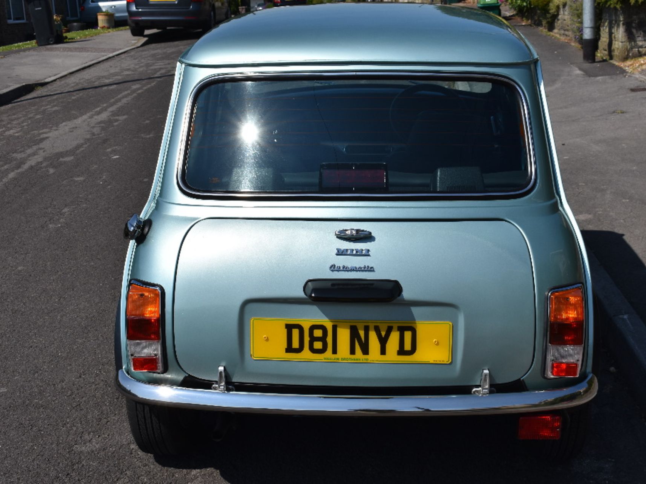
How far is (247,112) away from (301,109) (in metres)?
0.22

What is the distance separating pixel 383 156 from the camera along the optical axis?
11.9ft

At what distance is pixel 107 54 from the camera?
20599mm

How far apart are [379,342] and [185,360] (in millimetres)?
729

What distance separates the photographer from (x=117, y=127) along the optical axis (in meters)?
11.9

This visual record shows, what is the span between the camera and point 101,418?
4.25 metres

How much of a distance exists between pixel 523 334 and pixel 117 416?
2023 mm

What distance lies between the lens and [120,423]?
4.19 metres

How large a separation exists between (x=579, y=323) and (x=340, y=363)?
2.93ft

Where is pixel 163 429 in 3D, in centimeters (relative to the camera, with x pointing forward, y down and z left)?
(363, 75, 64)

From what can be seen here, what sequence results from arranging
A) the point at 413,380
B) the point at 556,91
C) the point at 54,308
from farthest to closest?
the point at 556,91 > the point at 54,308 > the point at 413,380

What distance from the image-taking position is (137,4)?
23222mm

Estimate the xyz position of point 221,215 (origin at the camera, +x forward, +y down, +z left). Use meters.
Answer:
(3.45, -0.10, 0.39)

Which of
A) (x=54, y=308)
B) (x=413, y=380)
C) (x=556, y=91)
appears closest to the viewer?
(x=413, y=380)

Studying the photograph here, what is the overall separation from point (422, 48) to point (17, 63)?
17.1m

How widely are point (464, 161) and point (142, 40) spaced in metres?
21.6

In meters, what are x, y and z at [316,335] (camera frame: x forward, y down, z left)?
(3.33, 0.35, 0.02)

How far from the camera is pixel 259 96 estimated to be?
3677 mm

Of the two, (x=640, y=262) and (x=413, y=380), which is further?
(x=640, y=262)

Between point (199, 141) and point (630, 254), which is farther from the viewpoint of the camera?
point (630, 254)

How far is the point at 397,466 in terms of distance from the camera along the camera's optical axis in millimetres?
3808

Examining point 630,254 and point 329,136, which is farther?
point 630,254

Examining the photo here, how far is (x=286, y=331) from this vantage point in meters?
3.33
